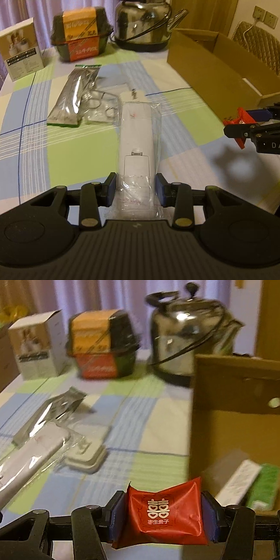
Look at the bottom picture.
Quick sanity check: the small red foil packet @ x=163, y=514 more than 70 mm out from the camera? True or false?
True
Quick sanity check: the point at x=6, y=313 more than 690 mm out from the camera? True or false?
True
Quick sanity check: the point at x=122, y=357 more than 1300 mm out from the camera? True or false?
False
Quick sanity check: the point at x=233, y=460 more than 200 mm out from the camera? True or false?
True
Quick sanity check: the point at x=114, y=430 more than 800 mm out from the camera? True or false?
False
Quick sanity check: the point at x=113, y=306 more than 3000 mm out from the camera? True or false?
False
